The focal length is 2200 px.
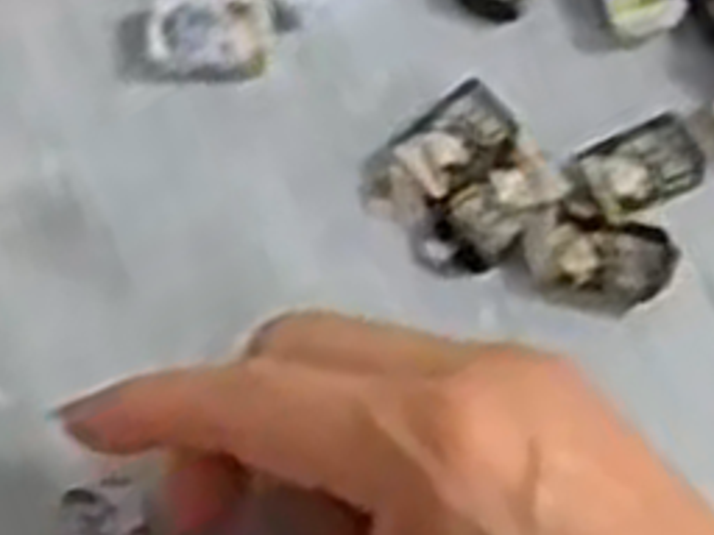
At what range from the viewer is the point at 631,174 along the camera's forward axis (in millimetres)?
479

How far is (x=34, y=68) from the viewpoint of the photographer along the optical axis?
0.493 meters

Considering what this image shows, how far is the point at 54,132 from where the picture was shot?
48.9 centimetres

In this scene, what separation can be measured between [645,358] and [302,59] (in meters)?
0.102

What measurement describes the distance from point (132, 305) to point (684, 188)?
0.122 metres

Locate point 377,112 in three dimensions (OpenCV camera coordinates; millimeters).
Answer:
(5, -34, 492)

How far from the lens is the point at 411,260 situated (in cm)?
47.7

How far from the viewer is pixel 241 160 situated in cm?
48.7

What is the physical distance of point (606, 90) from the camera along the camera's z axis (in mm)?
499

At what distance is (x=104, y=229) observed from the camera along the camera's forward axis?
0.480m

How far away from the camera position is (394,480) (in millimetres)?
393

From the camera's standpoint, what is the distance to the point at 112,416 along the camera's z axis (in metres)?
0.427

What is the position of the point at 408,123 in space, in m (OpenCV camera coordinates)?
(0.011, -0.032, 0.485)

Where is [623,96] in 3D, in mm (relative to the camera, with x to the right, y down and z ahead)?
(60, -39, 498)

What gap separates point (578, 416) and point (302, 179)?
10.9cm
